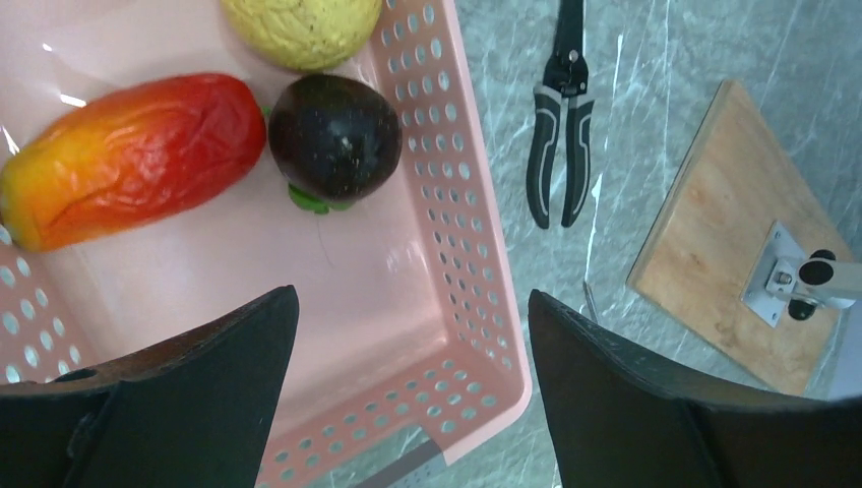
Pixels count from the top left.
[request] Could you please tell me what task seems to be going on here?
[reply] Picking or placing produce in a basket
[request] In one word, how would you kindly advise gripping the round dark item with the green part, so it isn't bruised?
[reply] Gently
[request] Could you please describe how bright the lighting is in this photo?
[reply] Fairly bright, with some glare
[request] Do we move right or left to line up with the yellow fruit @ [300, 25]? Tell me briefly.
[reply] For alignment with the yellow fruit @ [300, 25], the direction of travel is left.
